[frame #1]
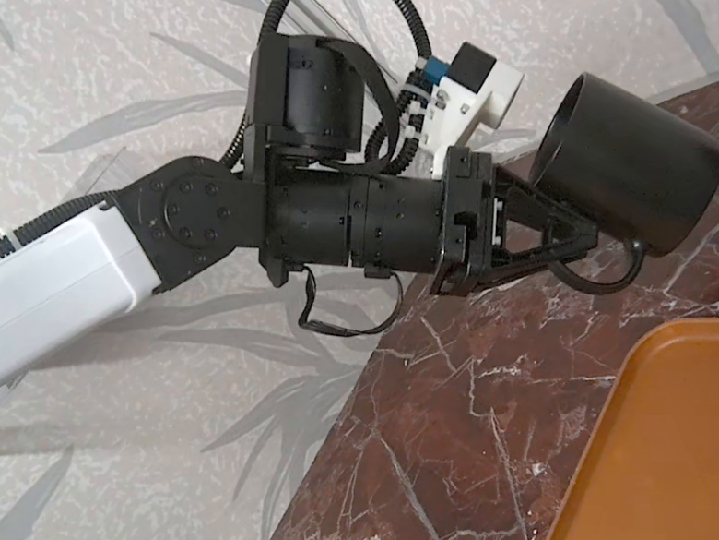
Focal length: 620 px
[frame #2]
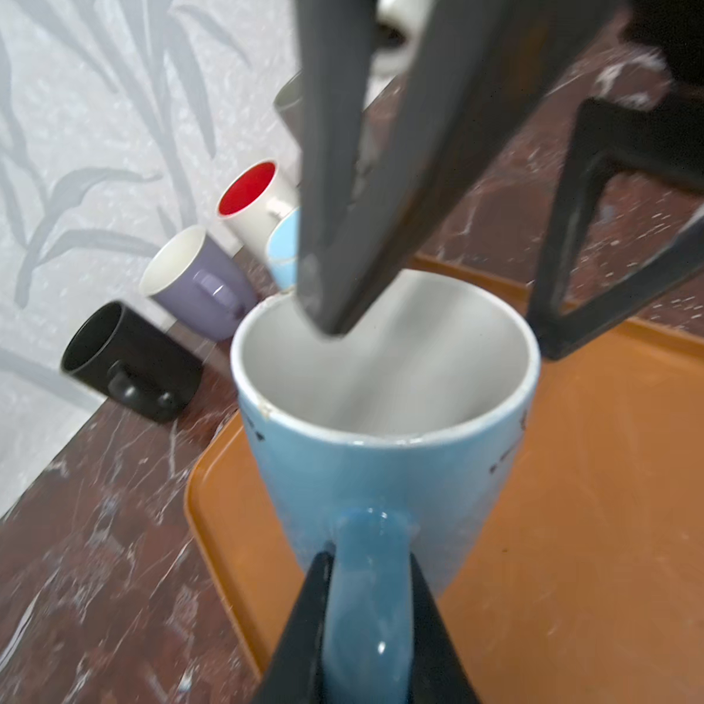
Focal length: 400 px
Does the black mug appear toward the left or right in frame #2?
left

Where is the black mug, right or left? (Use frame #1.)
right

